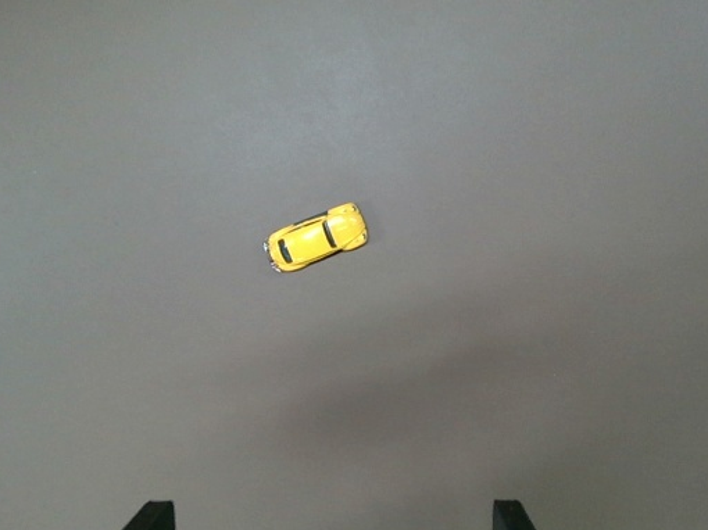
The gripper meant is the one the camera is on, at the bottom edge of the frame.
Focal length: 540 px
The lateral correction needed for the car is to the left.
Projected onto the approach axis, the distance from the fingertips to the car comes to forty centimetres.
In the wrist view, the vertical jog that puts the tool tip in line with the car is ten centimetres up.
